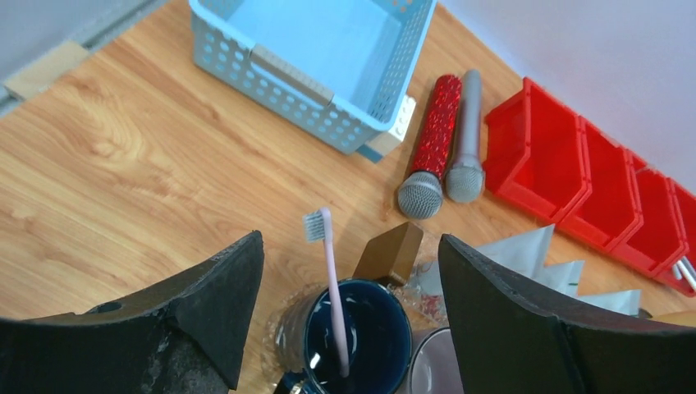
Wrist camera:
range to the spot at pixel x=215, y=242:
31.6 centimetres
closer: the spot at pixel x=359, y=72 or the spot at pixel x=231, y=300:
The spot at pixel x=231, y=300
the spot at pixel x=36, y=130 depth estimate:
28.2 centimetres
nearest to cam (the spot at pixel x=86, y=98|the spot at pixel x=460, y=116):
The spot at pixel x=86, y=98
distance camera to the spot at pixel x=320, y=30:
45.9 centimetres
